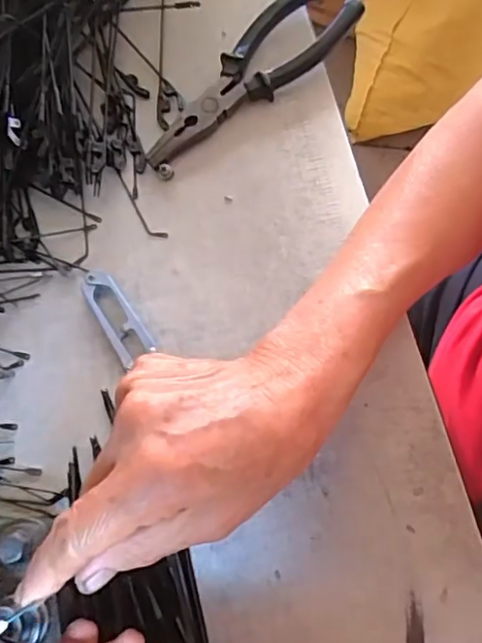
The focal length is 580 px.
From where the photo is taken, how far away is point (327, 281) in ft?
0.927

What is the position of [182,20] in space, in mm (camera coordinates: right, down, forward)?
(-40, -215, 405)

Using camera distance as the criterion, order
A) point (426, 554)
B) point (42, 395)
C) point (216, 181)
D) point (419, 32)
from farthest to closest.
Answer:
point (419, 32) → point (216, 181) → point (42, 395) → point (426, 554)

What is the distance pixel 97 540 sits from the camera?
0.220 metres

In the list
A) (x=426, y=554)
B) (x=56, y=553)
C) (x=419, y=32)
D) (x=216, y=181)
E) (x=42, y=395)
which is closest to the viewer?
(x=56, y=553)

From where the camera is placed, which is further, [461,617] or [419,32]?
[419,32]

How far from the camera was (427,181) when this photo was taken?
0.290m

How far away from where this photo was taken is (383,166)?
1.216 metres

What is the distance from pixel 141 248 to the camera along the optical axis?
362mm

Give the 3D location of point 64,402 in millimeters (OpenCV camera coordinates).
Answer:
(-98, 45, 333)

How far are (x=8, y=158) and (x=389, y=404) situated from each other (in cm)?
26.8

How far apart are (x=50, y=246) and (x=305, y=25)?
24.0 centimetres

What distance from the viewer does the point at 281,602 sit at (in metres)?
0.292

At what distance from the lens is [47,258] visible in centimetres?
36.0

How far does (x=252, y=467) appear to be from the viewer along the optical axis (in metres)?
0.227

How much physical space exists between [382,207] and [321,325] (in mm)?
80

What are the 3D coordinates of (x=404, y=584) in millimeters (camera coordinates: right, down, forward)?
(83, 130, 291)

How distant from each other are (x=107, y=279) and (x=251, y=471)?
16.6 centimetres

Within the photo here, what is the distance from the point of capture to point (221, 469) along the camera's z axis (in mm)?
221

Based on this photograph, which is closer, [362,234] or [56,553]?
[56,553]

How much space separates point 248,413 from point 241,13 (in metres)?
0.315

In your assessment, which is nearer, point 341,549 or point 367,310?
point 367,310
